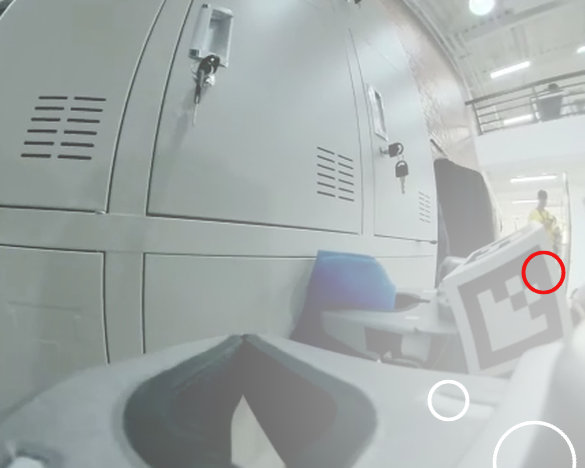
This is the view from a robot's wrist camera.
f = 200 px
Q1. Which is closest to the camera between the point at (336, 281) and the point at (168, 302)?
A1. the point at (168, 302)

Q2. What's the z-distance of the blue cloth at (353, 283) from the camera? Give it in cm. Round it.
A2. around 19 centimeters

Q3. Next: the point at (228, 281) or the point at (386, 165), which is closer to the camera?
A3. the point at (228, 281)

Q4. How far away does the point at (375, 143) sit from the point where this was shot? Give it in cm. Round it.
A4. around 32 centimeters

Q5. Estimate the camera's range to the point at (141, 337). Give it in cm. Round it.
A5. around 13 centimeters

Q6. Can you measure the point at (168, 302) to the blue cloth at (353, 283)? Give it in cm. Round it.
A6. around 17 centimeters

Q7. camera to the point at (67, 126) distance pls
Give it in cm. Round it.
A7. around 9 centimeters

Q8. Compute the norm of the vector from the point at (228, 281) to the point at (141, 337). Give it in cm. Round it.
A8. around 9 centimeters

